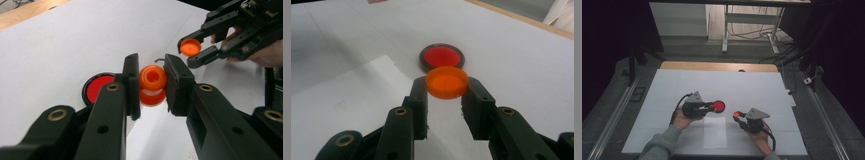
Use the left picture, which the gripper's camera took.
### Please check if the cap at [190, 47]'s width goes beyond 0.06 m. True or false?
false

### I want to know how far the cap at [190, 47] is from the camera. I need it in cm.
19.7 cm

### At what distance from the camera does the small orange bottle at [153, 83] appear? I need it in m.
0.102 m

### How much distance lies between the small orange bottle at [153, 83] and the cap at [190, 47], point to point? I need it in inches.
4.8 in

